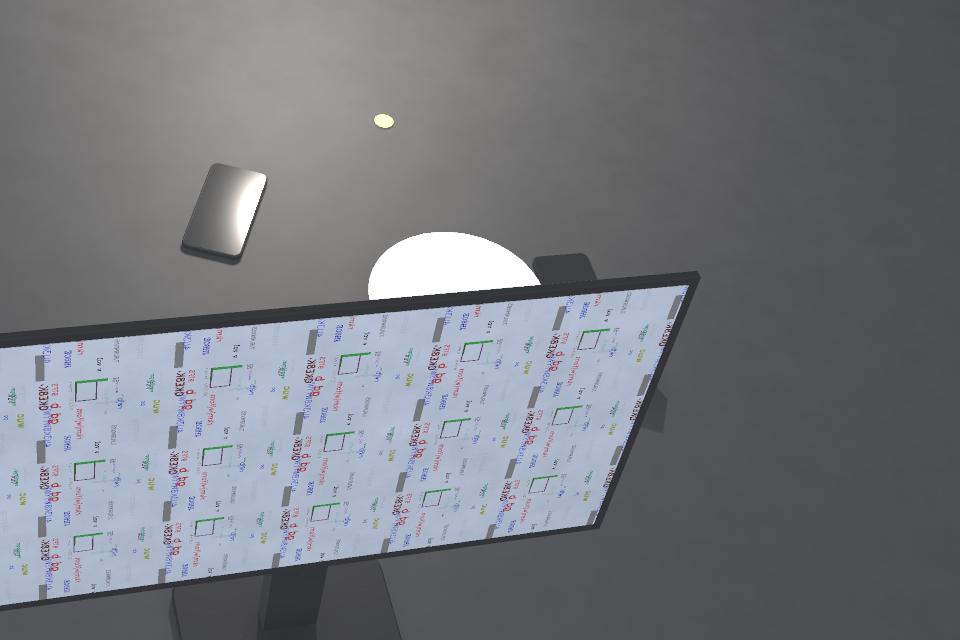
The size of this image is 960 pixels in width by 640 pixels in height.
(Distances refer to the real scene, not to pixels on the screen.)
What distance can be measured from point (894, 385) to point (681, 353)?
27.1 cm

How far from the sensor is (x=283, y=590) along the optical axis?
1685 mm

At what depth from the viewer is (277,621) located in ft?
5.665

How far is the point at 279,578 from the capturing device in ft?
5.466

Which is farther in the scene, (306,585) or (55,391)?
(306,585)

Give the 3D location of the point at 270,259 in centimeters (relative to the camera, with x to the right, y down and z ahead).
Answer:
(-25.3, -7.3, 208.3)

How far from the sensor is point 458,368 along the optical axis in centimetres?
147.0

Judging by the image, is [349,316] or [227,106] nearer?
[349,316]

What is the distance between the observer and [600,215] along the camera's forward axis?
2.239 metres

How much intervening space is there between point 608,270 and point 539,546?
17.36 inches

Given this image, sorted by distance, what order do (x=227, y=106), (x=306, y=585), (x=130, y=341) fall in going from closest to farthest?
1. (x=130, y=341)
2. (x=306, y=585)
3. (x=227, y=106)

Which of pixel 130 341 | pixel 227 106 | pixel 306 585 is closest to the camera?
pixel 130 341

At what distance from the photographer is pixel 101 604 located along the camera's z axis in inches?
68.18

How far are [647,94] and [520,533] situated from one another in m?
0.908

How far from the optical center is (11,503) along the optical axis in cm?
144.2

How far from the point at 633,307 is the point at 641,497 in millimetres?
520

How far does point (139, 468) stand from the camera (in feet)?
4.770

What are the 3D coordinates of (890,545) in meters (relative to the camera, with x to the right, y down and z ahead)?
(0.467, 0.256, 1.963)

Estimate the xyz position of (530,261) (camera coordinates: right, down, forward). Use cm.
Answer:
(6.3, -7.3, 216.0)

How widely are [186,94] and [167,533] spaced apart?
0.867 metres

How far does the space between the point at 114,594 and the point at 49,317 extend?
47.7 cm

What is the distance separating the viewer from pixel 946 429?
2098mm

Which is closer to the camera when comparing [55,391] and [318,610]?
[55,391]
